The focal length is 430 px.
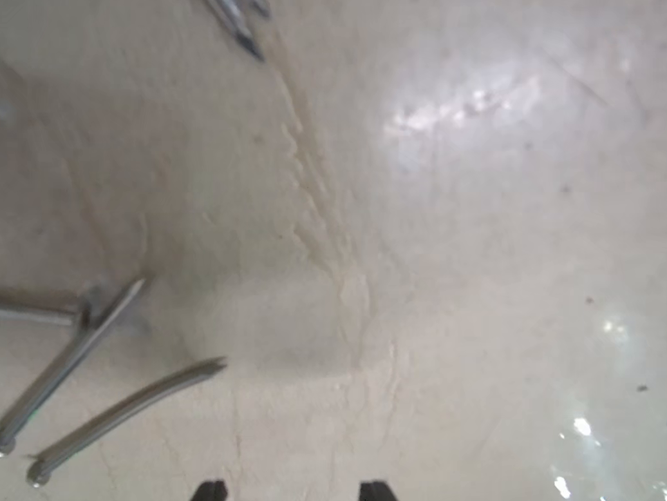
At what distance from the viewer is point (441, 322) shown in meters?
0.102

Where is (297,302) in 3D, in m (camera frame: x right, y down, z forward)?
(-0.008, 0.011, 0.094)

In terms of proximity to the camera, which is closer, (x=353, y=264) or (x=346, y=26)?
(x=346, y=26)

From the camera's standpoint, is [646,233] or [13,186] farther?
[646,233]

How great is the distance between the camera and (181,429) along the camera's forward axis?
11.8 centimetres

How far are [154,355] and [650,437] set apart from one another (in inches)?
6.06

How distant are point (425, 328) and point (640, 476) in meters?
0.121

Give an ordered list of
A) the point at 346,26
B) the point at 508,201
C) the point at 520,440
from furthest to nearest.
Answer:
the point at 520,440, the point at 508,201, the point at 346,26

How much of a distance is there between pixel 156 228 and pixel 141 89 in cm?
2.4

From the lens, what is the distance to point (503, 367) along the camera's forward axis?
0.376 feet

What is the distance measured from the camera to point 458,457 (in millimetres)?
142

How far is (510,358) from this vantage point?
113mm

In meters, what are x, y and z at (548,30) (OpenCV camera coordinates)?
(0.031, -0.030, 0.066)

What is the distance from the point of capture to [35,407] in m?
0.107

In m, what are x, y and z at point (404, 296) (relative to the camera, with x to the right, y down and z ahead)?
(0.015, 0.010, 0.096)

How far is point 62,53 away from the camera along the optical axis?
0.060m

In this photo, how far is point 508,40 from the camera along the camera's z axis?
0.218 feet

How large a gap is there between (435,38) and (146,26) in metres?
0.041

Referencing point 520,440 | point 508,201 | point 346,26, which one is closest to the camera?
point 346,26

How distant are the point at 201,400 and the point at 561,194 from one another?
9.4cm

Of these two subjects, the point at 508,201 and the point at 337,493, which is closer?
the point at 508,201

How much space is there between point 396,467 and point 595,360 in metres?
0.067

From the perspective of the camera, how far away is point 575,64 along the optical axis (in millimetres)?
70
